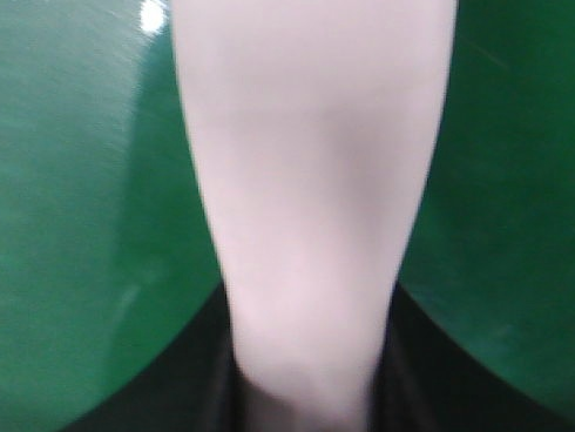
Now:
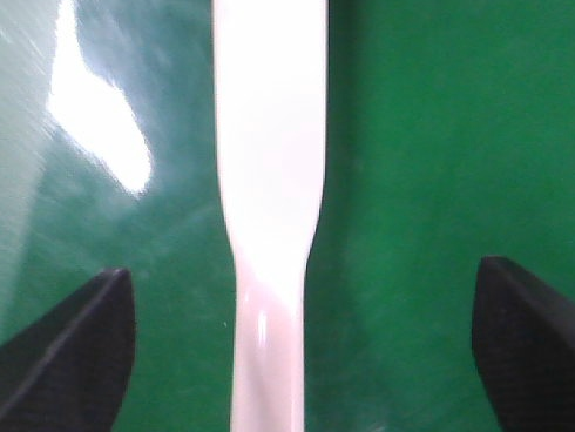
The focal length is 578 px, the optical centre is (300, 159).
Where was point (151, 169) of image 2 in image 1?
hidden
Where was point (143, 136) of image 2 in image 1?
hidden
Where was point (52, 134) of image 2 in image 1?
[150, 44]
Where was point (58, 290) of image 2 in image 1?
[167, 208]
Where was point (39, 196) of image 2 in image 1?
[139, 113]
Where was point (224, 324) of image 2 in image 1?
hidden
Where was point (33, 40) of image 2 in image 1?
out of view
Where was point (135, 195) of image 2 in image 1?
hidden
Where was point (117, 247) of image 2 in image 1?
hidden
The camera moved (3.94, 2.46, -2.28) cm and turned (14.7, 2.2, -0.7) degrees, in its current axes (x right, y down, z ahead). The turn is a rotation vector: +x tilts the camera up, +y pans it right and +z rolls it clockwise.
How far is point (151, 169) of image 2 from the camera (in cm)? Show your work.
In image 1: hidden, so can't triangulate
Depth by eye ≈ 25.7 cm
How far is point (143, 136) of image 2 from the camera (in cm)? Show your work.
In image 1: hidden, so can't triangulate
Depth by eye ≈ 25.7 cm
